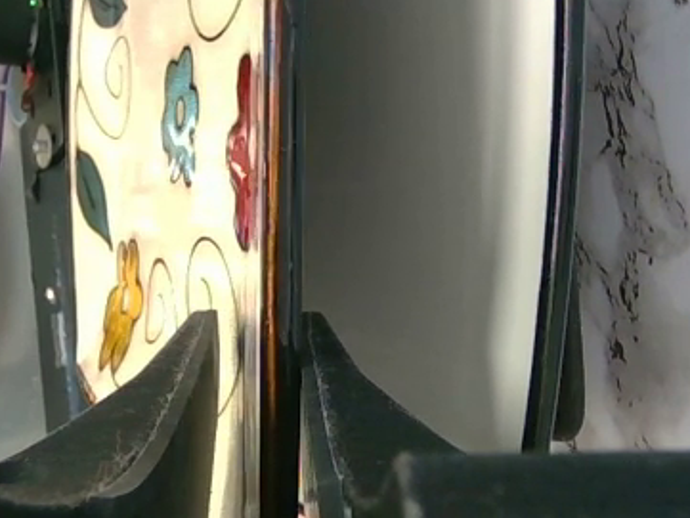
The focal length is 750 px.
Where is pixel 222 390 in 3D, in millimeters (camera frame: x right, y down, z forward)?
(-24, 25, 144)

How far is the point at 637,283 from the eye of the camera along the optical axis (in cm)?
17.3

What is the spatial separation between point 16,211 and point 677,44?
521mm

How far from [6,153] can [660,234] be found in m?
0.54

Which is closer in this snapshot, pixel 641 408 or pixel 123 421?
pixel 123 421

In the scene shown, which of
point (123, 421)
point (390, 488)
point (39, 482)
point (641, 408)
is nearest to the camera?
point (390, 488)

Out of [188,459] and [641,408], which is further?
[641,408]

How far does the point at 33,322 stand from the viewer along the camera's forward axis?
21.38 inches

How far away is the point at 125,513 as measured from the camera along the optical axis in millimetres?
72

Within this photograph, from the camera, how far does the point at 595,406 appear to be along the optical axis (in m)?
0.18

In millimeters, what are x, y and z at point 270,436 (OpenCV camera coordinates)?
(-12, 29, 125)

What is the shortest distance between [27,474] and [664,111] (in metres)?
0.15

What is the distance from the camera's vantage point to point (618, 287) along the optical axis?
17.7 cm

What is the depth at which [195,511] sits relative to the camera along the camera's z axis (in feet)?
0.40

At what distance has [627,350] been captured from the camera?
175 millimetres

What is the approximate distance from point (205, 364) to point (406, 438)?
0.167 ft

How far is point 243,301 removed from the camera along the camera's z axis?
133mm

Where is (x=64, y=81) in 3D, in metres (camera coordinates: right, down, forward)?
(-0.181, -0.115, 0.467)

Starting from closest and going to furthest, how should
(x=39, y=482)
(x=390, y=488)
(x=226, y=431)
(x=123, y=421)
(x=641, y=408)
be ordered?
(x=390, y=488)
(x=39, y=482)
(x=123, y=421)
(x=226, y=431)
(x=641, y=408)

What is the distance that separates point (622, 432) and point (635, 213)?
5.0 centimetres

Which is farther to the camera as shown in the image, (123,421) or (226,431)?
(226,431)

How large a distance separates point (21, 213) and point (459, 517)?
580 mm

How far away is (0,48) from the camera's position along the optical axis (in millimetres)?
469
